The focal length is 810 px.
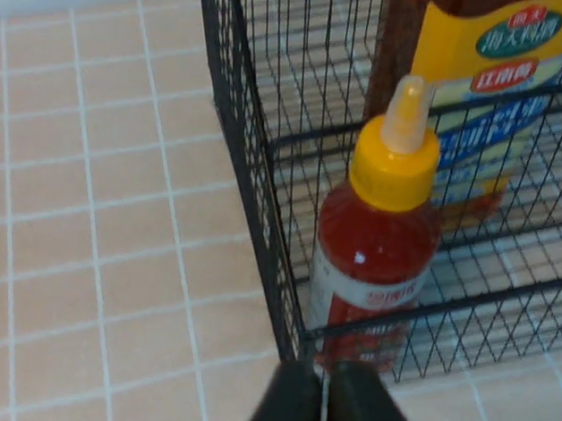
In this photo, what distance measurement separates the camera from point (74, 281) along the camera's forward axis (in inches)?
18.40

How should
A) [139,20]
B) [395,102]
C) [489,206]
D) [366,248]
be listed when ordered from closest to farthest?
[395,102]
[366,248]
[489,206]
[139,20]

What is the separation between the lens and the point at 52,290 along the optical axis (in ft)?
1.52

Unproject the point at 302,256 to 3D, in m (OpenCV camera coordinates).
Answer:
(0.013, 0.027, 0.474)

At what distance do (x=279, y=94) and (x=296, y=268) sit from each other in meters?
0.14

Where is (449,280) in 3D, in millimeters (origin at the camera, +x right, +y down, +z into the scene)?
(98, 41, 466)

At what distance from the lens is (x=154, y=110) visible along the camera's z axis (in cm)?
54.0

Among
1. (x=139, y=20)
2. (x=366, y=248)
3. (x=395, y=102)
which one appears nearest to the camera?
(x=395, y=102)

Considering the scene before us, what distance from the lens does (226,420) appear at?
0.42 metres

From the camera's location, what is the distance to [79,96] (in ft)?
1.79

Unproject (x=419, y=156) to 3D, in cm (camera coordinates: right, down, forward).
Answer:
(4.9, -1.9, 28.6)

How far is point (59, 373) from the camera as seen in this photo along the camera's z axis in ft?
1.43

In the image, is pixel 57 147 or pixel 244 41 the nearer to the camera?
pixel 244 41

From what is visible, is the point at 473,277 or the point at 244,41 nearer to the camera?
the point at 244,41

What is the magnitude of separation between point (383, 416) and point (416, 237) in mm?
218

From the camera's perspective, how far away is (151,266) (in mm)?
473

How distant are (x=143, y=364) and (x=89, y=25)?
0.27 metres

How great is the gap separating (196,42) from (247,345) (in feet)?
0.78

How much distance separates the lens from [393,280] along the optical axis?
12.42 inches

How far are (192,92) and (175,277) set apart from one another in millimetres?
144

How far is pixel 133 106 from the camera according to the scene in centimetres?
54.2

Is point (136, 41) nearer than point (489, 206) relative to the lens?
No

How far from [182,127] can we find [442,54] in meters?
0.25
